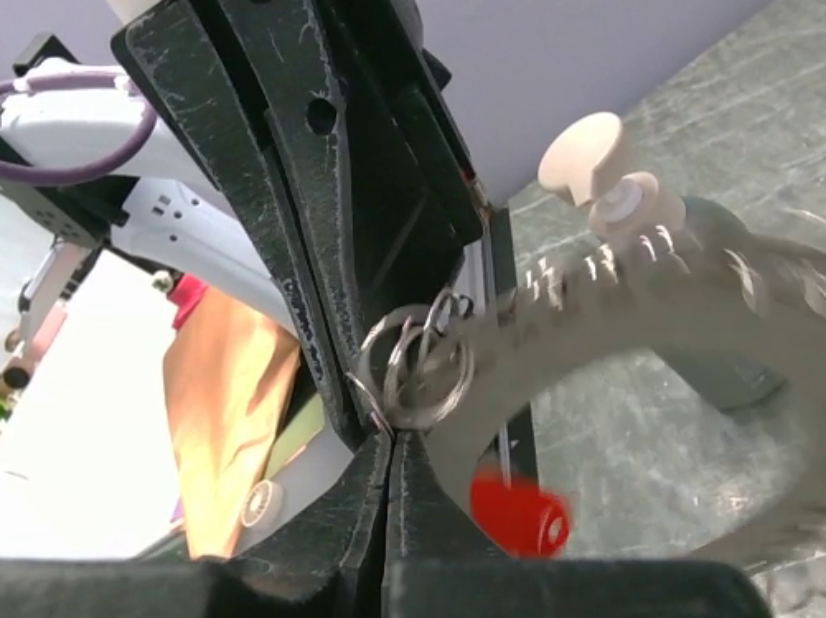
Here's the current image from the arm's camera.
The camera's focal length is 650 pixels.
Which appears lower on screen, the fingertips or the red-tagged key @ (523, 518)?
The red-tagged key @ (523, 518).

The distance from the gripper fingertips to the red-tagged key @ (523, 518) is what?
Approximately 4.0cm.

